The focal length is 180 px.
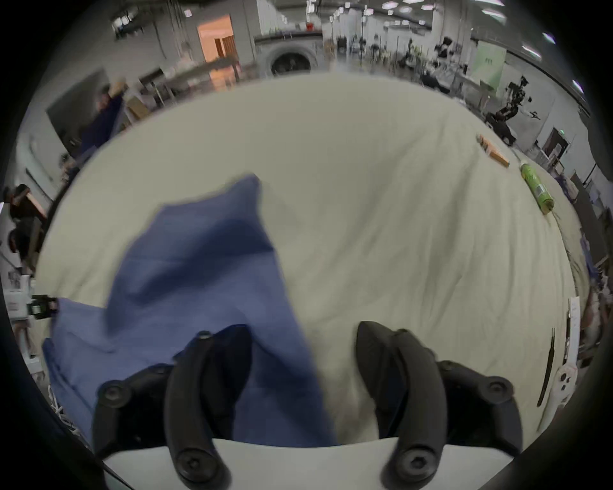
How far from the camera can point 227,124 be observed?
0.269 m

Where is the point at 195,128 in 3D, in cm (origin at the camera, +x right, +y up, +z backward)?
(-23.3, 24.5, -28.3)

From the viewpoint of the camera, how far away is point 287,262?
0.455 ft

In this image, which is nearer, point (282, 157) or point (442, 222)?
point (442, 222)

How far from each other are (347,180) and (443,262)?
0.406 ft

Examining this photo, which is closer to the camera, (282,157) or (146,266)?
(146,266)

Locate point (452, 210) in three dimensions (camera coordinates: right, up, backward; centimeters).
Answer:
(15.9, 3.8, -15.5)

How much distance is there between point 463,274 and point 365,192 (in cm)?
12.3

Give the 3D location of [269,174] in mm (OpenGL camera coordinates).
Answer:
(-42, 80, -191)

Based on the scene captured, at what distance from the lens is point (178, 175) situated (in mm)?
211

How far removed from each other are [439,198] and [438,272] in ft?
0.299

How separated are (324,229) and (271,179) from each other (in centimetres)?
8.6

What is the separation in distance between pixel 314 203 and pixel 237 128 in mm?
229

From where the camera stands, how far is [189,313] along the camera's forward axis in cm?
16.2

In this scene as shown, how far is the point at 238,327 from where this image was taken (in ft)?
0.508

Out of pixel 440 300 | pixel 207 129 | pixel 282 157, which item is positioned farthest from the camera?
pixel 207 129

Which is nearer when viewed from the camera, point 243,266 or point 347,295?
point 347,295

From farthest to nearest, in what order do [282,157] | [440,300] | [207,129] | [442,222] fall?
1. [207,129]
2. [282,157]
3. [442,222]
4. [440,300]

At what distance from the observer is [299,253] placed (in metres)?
0.142

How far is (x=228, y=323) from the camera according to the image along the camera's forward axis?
15.9 cm

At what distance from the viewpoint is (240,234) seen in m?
0.145

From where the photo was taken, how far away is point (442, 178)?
17.9 cm

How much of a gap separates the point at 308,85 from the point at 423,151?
0.361 metres
